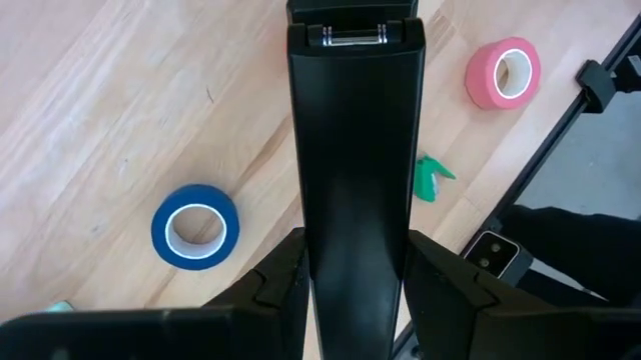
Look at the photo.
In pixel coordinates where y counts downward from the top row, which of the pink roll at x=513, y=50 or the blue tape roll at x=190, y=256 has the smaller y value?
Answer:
the pink roll
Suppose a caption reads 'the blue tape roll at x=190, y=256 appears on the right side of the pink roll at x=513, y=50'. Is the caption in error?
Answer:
yes
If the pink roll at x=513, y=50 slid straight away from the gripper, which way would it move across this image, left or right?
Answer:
right
